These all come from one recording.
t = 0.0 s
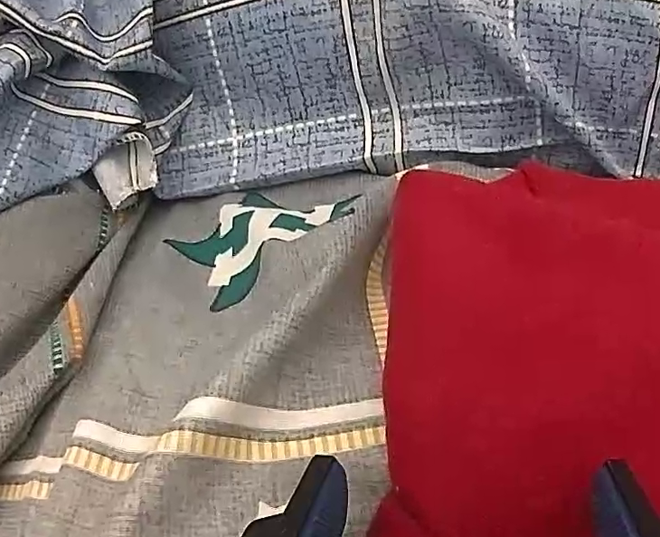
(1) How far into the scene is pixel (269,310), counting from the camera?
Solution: 19.1 cm
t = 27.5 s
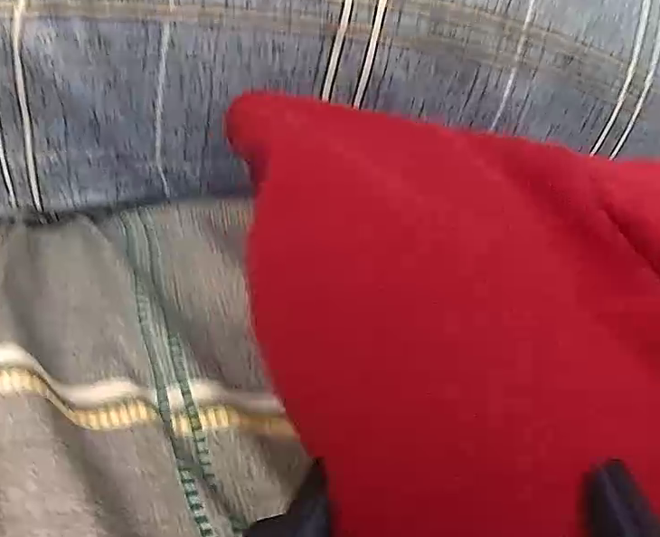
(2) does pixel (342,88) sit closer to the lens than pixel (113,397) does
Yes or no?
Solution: no
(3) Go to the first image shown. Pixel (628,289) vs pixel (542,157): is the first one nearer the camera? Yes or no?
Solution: yes
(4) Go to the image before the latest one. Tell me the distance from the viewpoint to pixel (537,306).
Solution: 14.4 cm
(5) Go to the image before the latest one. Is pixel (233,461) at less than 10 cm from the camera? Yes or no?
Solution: no
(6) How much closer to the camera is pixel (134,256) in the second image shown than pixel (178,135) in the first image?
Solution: 5.7 cm
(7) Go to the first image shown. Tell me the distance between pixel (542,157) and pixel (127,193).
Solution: 20.4 cm
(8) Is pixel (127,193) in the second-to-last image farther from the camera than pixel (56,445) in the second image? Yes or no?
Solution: yes
